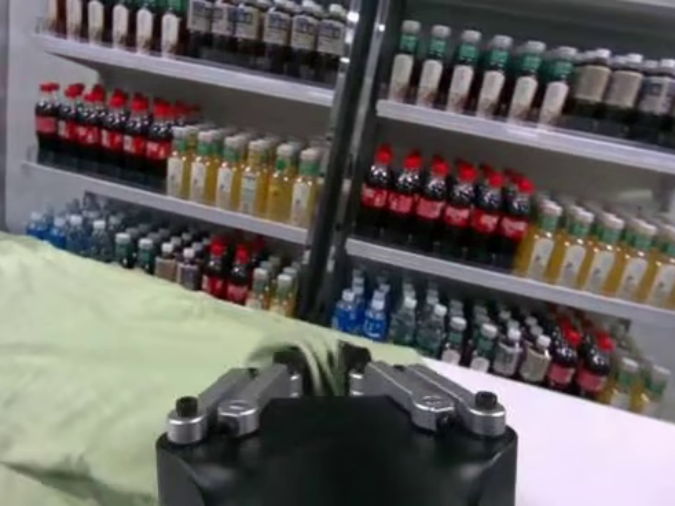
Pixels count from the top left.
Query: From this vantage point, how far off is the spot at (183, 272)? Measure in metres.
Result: 1.262
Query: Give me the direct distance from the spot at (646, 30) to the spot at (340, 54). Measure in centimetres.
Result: 79.3
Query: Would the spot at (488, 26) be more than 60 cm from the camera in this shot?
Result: yes
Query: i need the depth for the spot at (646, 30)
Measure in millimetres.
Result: 1222
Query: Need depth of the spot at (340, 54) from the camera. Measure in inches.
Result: 45.4
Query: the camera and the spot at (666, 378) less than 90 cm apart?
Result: no
